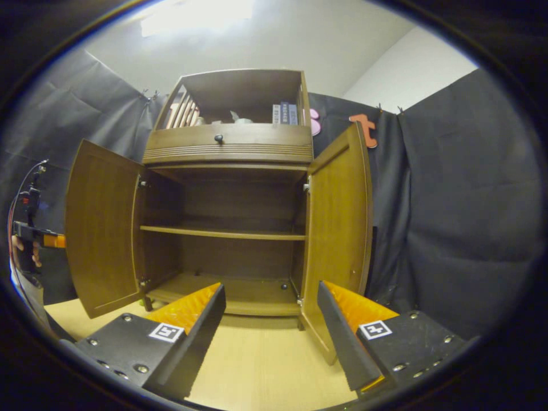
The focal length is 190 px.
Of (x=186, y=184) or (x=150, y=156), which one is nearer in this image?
(x=150, y=156)

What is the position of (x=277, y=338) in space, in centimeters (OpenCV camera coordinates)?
(1.3, 48.6, 44.2)

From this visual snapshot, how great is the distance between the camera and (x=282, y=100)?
823mm

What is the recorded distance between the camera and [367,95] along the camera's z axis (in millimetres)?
1438

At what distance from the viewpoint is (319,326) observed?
1.099ft

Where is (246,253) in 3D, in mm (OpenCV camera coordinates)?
(-133, 264, 848)

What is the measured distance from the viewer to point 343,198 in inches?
12.23

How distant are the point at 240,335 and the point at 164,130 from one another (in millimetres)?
794

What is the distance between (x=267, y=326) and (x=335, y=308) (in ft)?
1.919

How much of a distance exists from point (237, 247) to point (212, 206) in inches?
9.87

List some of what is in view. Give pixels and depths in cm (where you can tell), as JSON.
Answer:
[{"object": "pale wooden tabletop", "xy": [258, 366]}, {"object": "plain white room wall", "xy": [406, 68]}, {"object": "small wooden shoe cabinet", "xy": [232, 151], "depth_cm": 49.7}]

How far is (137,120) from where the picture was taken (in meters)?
0.699

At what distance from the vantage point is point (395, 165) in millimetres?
941

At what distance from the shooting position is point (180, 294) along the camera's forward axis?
20.85 inches

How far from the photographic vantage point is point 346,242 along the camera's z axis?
0.937 ft

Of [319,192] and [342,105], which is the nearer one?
[319,192]

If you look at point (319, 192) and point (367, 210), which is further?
point (319, 192)

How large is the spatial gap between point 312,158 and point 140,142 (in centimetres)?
88.5
